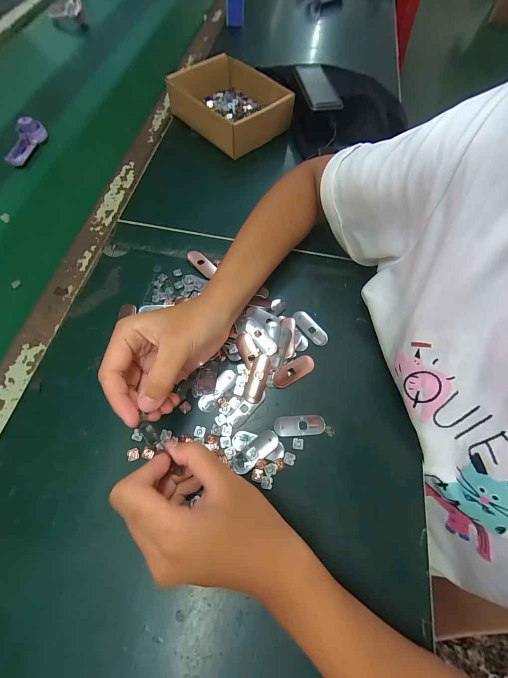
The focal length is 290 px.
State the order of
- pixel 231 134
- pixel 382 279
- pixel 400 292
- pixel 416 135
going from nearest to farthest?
pixel 416 135 → pixel 400 292 → pixel 382 279 → pixel 231 134

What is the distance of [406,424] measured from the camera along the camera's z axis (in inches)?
11.23

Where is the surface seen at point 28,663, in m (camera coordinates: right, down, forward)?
(-0.164, 0.235, 0.212)

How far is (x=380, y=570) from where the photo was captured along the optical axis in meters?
0.244

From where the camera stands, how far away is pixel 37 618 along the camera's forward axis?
223mm

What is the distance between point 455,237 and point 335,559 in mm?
274

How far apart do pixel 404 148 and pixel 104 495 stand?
39.9cm

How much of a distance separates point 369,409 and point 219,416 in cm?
15.1

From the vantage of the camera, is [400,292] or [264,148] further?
[264,148]

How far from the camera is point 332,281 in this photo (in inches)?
14.48

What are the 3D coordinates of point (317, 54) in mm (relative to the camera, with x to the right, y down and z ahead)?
(179, -806, 826)

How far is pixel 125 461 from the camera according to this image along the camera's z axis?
26.9cm

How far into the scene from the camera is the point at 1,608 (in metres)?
0.224

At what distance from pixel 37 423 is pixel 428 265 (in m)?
0.388

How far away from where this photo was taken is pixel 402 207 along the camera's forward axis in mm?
263

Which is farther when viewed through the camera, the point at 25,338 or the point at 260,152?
the point at 260,152

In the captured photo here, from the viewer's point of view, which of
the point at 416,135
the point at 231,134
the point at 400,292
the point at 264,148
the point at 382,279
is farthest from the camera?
the point at 264,148

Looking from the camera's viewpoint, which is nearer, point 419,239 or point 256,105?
point 419,239

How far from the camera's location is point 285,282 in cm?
36.4

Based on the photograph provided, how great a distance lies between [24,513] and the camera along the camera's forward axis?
25.0 centimetres

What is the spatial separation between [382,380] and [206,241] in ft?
0.901

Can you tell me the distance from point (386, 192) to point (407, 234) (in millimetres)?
43

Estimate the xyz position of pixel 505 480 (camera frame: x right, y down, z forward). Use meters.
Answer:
(0.185, 0.104, 0.214)
